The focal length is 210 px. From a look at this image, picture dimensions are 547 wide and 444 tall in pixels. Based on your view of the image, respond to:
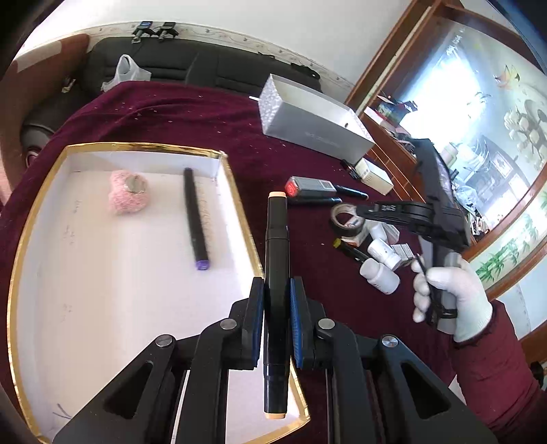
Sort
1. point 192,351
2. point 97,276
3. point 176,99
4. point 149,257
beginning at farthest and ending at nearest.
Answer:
point 176,99, point 149,257, point 97,276, point 192,351

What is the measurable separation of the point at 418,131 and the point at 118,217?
4.932ft

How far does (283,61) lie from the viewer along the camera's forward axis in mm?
1216

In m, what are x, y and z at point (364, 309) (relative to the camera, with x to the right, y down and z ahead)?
(0.126, 0.104, 0.259)

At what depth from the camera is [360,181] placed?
0.52m

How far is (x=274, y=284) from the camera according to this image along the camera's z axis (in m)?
0.11

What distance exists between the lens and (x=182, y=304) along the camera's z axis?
0.556ft

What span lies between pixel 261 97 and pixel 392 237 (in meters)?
0.48

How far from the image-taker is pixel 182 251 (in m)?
0.20

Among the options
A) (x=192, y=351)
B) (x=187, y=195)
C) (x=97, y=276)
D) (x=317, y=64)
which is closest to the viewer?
(x=192, y=351)

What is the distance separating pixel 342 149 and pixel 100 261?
1.789 feet

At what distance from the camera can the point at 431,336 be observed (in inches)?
11.11

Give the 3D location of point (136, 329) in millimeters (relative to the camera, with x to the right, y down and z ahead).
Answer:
(-114, 80, 136)

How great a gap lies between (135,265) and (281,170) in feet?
0.95

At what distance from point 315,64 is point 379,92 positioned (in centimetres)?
55.7

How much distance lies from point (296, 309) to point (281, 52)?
68.68 inches

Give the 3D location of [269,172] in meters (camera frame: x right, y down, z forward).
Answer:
(-0.006, -0.103, 0.350)

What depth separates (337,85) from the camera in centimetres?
139.6

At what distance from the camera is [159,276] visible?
0.17 meters

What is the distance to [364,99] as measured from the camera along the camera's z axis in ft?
4.29

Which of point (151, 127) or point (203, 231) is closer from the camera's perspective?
point (203, 231)

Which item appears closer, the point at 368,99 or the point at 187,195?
the point at 187,195

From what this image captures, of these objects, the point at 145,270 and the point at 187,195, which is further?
the point at 187,195
